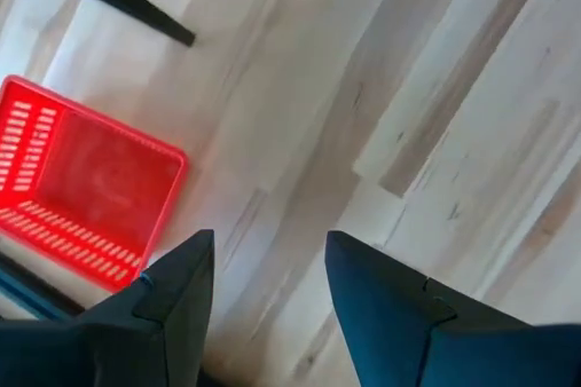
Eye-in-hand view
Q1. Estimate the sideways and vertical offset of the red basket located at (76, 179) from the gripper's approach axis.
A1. Left 15.7 centimeters; down 5.1 centimeters.

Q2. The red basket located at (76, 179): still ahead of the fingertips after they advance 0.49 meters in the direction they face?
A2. No.

